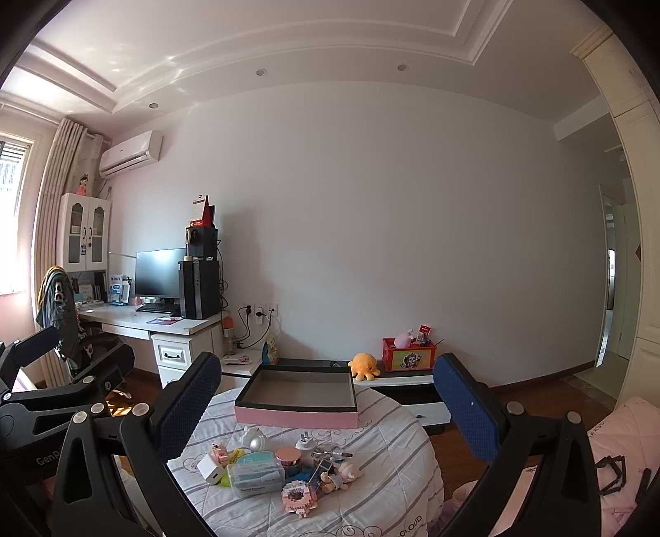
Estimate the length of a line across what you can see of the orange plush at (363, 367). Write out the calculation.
Real size: about 17.5 cm
Edges: (358, 353), (369, 380)
Apparent size = sqrt((369 - 358)^2 + (380 - 353)^2) = 29 px
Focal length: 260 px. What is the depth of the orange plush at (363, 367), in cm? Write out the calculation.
Depth = focal length * real size / apparent size = 260 * 17.5 / 29 = 156.9 cm
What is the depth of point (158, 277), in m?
1.628
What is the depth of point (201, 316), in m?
1.449
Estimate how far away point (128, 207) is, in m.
1.811
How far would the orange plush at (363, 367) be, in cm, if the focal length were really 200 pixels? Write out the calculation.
Depth = focal length * real size / apparent size = 200 * 17.5 / 29 = 120.7 cm
